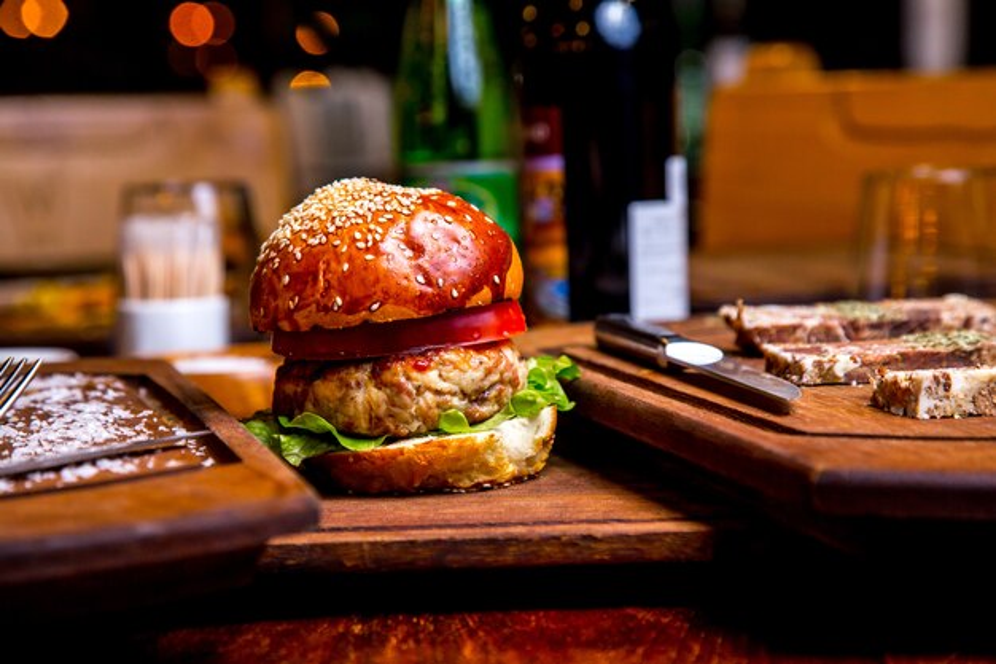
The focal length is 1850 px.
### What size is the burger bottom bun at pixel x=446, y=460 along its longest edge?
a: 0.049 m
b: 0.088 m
b

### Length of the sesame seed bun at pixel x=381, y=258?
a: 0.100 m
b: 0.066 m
a

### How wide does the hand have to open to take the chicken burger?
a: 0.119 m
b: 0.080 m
a

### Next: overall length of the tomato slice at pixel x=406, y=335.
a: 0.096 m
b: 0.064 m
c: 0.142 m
a

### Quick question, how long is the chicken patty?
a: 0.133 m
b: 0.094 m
b

